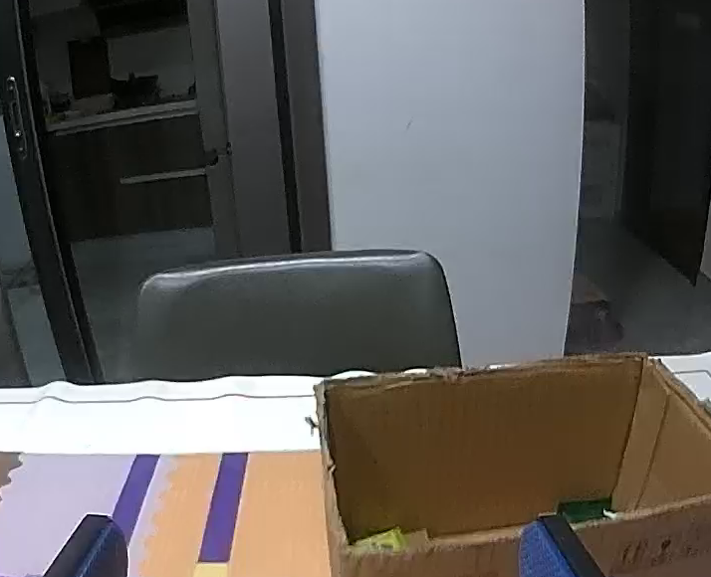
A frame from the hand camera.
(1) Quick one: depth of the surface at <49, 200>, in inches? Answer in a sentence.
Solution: The z-distance from the camera to the surface at <49, 200> is 57.4 inches.
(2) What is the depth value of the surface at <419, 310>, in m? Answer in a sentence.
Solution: The surface at <419, 310> sits 0.710 metres from the camera.
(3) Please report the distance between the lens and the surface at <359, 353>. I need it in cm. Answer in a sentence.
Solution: From the viewpoint of this photo, the surface at <359, 353> is 70.9 centimetres away.
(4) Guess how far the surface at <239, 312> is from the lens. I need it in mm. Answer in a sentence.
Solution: From the lens, the surface at <239, 312> is about 703 millimetres away.
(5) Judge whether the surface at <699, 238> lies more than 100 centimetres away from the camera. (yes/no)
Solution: yes
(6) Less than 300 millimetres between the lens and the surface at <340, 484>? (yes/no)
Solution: no
